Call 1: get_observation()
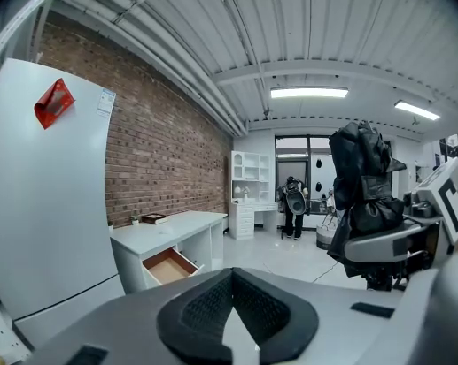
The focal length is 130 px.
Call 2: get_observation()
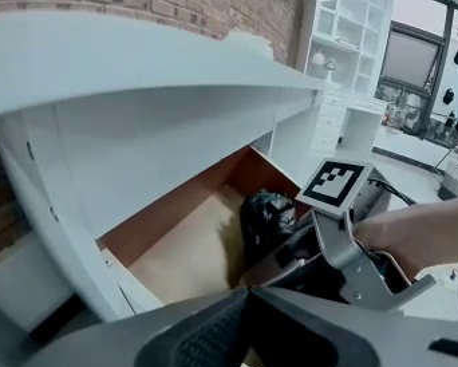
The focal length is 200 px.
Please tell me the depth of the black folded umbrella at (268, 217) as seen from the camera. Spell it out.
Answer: twenty-nine centimetres
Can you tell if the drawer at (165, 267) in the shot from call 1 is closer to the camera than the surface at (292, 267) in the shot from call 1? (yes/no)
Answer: yes
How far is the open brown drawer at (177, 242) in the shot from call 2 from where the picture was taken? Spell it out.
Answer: twenty-seven centimetres
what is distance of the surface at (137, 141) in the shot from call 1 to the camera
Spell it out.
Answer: one hundred fifteen centimetres
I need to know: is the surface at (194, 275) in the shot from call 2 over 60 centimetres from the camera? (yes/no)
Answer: no
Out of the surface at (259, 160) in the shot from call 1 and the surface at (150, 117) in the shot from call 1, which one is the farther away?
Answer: the surface at (259, 160) in the shot from call 1
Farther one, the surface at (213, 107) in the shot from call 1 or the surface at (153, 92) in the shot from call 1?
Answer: the surface at (213, 107) in the shot from call 1
